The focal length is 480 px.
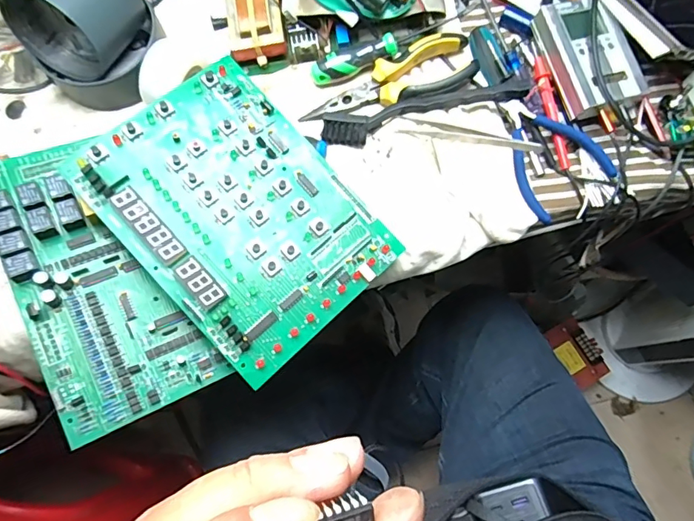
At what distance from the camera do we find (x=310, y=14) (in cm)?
41.9

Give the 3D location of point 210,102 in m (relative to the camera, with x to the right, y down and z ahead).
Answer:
(-0.108, -0.125, 0.381)

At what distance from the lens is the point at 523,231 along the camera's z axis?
15.84 inches

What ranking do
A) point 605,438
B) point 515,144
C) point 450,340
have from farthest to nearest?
point 450,340
point 605,438
point 515,144

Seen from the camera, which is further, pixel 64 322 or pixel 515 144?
pixel 515 144

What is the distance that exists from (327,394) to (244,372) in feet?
1.113

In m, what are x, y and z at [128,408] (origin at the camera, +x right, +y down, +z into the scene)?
(-0.157, 0.107, 0.346)

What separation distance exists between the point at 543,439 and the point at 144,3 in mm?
560

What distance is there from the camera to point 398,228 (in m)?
0.406

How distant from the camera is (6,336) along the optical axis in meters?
0.389

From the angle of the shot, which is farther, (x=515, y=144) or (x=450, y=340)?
(x=450, y=340)

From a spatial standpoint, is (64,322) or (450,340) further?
(450,340)

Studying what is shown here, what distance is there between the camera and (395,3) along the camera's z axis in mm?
409

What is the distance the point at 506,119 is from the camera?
42.1cm

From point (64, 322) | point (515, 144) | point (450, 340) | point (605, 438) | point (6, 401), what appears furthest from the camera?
point (450, 340)

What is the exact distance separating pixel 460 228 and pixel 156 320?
0.255 metres

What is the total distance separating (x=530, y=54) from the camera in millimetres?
445

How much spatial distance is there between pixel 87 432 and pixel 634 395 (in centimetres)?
103.2

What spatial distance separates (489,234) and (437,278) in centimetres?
49.8

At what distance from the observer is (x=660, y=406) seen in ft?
3.255

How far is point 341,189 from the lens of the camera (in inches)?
15.25

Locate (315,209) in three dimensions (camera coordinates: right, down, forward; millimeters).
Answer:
(-25, -41, 380)

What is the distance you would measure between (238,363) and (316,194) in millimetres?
142
